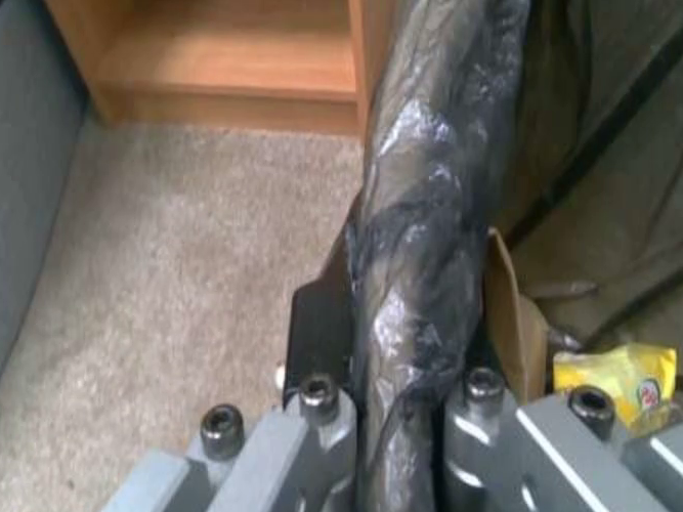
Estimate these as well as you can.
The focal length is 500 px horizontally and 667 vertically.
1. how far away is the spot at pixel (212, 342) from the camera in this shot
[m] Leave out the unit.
0.578
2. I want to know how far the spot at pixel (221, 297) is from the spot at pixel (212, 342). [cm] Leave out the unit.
4.6
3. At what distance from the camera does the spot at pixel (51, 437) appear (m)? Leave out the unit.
0.553
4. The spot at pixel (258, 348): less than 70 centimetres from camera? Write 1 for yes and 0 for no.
1
